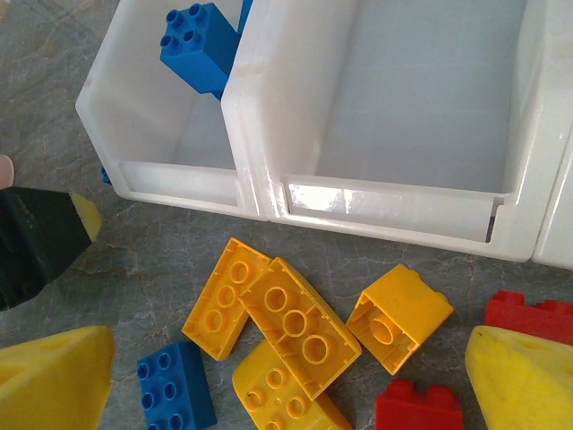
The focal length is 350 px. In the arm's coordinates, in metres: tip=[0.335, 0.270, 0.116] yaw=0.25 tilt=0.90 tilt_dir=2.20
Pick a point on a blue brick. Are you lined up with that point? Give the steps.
Blue brick: pixel (175, 398)
Spot straight below the gripper: (365, 343)
Offset right in the image ≈ -0.105 m
Offset up in the image ≈ -0.028 m
Image right, in the arm's axes = (cos(yaw), sin(yaw)) = (cos(0.25), sin(0.25)) = (0.969, 0.247)
Image up, in the arm's axes = (-sin(yaw), cos(yaw)) = (-0.247, 0.969)
Move = offset right × image right + offset up × image up = -0.105 × (0.969, 0.247) + (-0.028) × (-0.247, 0.969) = (-0.095, -0.053) m
New position = tip + move = (0.335, 0.270) + (-0.095, -0.053) = (0.240, 0.217) m
Length of the move = √((-0.095)² + (-0.053)²) = 0.109 m
Lined up (within 0.02 m)? 0.109 ≥ 0.02, so no
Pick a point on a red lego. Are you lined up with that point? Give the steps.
Red lego: pixel (405, 408)
Spot straight below the gripper: (365, 343)
Offset right in the image ≈ 0.017 m
Offset up in the image ≈ -0.024 m
Image right, in the arm's axes = (cos(yaw), sin(yaw)) = (cos(0.25), sin(0.25)) = (0.969, 0.247)
Image up, in the arm's axes = (-sin(yaw), cos(yaw)) = (-0.247, 0.969)
Move = offset right × image right + offset up × image up = 0.017 × (0.969, 0.247) + (-0.024) × (-0.247, 0.969) = (0.022, -0.019) m
New position = tip + move = (0.335, 0.270) + (0.022, -0.019) = (0.357, 0.251) m
Length of the move = √(0.022² + (-0.019)²) = 0.029 m
Lined up (within 0.02 m)? 0.029 ≥ 0.02, so no
